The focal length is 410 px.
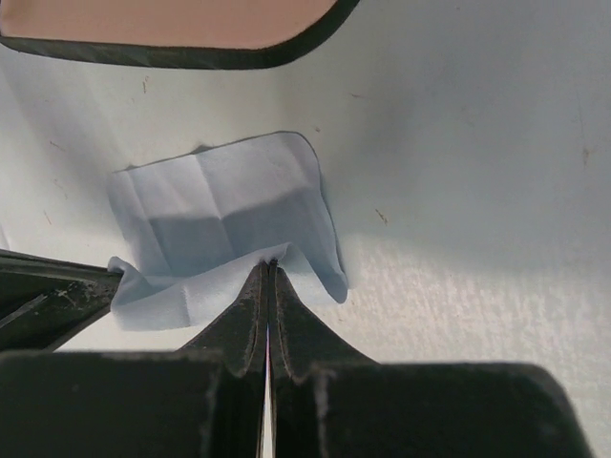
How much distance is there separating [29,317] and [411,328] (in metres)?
0.167

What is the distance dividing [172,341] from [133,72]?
162 millimetres

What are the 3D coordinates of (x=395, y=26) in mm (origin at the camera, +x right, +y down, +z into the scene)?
(26, -59, 121)

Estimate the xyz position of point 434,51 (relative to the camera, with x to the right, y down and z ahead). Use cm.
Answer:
(3.6, -5.0, 11.8)

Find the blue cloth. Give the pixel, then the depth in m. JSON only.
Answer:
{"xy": [218, 205], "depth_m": 0.185}

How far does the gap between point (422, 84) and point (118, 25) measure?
0.303 ft

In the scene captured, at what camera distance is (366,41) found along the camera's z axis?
0.415 feet

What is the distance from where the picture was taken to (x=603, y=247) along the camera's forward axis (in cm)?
11.7

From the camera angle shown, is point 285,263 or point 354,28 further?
point 285,263

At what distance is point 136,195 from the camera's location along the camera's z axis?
0.213 meters

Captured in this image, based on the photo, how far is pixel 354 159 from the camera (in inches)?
5.63

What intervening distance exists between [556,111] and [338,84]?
2.43 inches

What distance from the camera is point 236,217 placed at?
0.181 meters

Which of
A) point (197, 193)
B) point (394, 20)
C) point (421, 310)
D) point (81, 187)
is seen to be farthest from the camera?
point (81, 187)

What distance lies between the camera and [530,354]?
139mm

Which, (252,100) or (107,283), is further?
(107,283)

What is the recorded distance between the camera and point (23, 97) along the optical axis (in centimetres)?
23.5

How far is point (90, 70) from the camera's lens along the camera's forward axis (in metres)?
0.195
